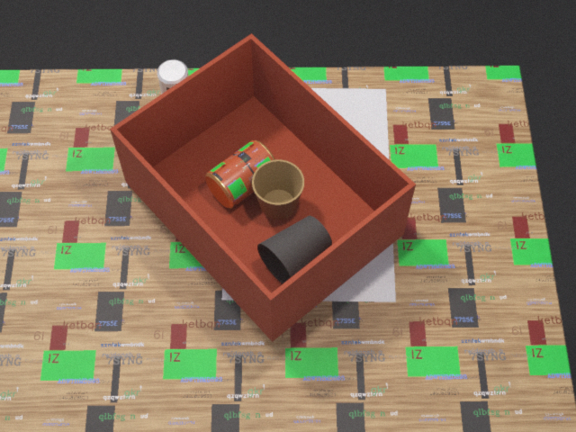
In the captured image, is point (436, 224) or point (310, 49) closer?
point (436, 224)

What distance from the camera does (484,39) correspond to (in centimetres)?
286.7

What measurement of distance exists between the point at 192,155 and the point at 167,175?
0.059 m

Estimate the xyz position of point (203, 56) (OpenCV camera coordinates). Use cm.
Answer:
(-25.9, -49.2, 283.3)

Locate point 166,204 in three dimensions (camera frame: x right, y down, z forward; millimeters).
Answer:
(-199, -18, 1501)

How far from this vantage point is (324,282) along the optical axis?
4.811ft

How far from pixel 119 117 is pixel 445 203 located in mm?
618

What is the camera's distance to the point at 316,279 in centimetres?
142.8

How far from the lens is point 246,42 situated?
5.182 feet

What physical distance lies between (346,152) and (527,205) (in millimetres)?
341

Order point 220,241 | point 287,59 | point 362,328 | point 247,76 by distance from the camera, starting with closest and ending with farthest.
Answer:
point 220,241 → point 362,328 → point 247,76 → point 287,59

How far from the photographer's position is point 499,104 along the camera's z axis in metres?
1.723

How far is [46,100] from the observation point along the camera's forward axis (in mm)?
1726

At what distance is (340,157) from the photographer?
1.585 m

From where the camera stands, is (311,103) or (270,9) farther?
(270,9)

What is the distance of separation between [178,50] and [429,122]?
1.331 meters

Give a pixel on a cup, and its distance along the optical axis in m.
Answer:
(278, 188), 1.623 m

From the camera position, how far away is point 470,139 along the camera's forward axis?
168.7cm
